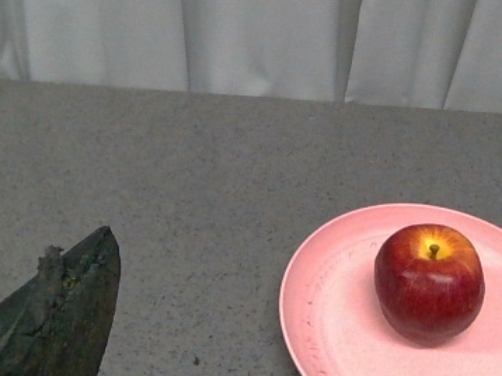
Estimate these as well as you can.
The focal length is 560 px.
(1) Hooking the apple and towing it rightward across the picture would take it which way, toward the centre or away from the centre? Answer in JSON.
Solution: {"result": "away from the centre"}
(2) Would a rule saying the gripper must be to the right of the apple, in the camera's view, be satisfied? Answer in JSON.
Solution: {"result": "no"}
